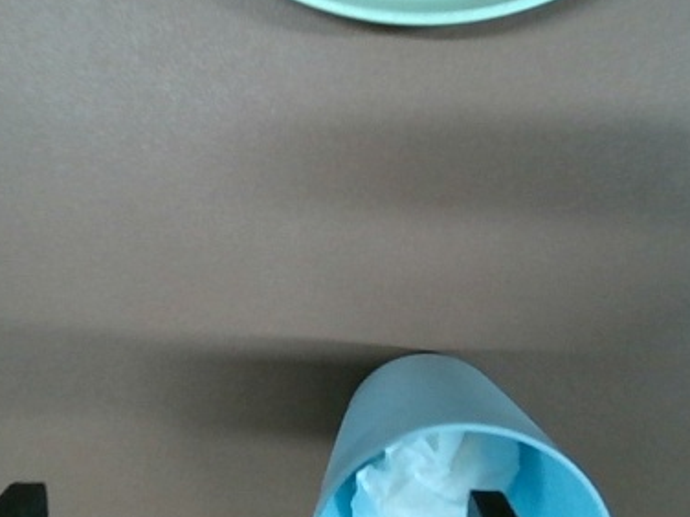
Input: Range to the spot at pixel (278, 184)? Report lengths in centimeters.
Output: 24.0 cm
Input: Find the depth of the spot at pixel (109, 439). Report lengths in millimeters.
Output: 258 mm
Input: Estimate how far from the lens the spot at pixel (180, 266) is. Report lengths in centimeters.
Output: 24.5 cm
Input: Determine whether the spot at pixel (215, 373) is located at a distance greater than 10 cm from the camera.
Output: yes
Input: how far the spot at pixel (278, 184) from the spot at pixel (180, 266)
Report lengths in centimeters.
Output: 4.5 cm
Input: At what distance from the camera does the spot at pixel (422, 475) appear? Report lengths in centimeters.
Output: 21.4 cm
